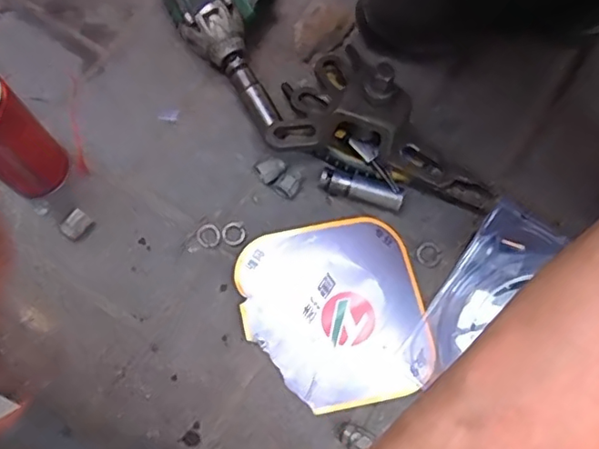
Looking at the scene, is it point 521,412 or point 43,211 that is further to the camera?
point 43,211

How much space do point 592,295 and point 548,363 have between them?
0.033 metres

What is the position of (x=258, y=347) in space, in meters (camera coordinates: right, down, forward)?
(-0.037, 0.109, 0.521)

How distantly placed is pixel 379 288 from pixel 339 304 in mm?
38

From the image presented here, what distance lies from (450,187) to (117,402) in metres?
0.352

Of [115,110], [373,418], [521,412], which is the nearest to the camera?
[521,412]

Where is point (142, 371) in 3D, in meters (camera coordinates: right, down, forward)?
(-0.138, 0.129, 0.517)

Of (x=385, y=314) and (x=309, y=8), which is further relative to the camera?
(x=309, y=8)

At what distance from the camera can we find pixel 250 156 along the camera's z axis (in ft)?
1.862

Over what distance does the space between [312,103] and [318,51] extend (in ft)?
0.233

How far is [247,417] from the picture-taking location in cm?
51.1

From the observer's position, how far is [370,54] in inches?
23.20

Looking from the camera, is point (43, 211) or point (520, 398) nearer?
point (520, 398)

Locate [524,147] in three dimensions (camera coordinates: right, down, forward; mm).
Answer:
(221, -75, 576)

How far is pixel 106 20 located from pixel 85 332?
31.5 centimetres

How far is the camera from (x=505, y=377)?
24.5cm

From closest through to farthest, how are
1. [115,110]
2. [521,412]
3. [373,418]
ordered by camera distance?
[521,412] < [373,418] < [115,110]

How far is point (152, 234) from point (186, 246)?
3.4 centimetres

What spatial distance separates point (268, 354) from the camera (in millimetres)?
521

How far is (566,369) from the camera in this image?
0.234 metres

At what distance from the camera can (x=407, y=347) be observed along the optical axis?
20.22 inches

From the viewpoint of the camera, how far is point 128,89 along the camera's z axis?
577 millimetres

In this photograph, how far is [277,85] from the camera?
1.921 ft
